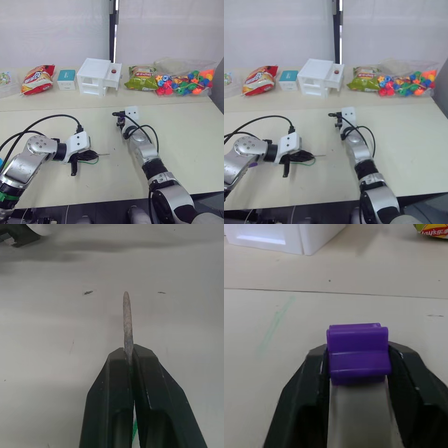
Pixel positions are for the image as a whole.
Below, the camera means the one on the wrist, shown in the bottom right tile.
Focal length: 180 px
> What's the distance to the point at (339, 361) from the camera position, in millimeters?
84 millimeters
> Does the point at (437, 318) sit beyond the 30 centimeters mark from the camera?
nope
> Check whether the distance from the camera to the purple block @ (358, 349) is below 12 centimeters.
yep
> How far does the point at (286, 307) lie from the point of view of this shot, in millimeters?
153 millimeters
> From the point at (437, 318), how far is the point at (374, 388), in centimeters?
8 centimeters
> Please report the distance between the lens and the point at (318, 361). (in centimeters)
7 centimeters
